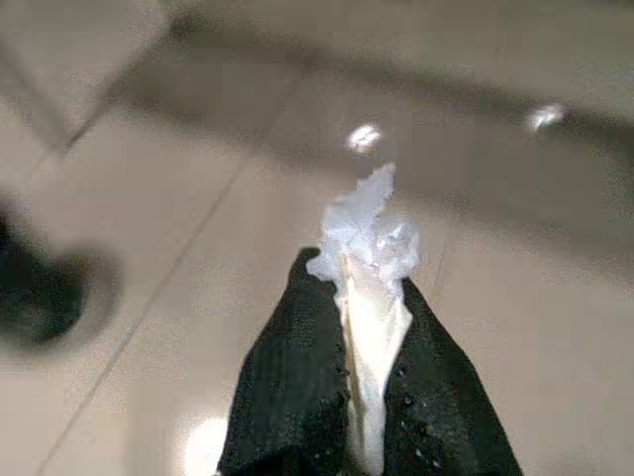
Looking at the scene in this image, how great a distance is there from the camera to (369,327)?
0.07 m

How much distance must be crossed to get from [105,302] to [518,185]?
3.058ft

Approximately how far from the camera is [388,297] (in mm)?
72

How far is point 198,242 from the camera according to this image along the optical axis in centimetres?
89.3

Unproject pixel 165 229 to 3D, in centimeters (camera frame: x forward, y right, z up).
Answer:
(92.6, -35.6, 0.8)

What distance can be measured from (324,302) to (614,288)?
914 millimetres

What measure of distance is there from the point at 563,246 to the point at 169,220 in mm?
859

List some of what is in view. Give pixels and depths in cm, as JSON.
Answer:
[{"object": "crumpled white wrapper", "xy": [368, 268], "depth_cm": 7.7}]

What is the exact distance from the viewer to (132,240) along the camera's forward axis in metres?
0.92

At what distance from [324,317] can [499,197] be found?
89.6 centimetres

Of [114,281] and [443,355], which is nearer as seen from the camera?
[443,355]

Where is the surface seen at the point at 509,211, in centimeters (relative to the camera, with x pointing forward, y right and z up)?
(84.9, 40.6, 4.5)

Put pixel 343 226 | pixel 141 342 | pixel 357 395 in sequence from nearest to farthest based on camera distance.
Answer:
pixel 357 395
pixel 343 226
pixel 141 342

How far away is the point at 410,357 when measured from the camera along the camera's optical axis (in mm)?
63

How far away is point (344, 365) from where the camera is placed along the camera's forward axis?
2.38 inches

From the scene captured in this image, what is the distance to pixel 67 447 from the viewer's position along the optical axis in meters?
0.72

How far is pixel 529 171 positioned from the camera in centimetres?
89.0

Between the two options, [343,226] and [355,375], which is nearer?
[355,375]
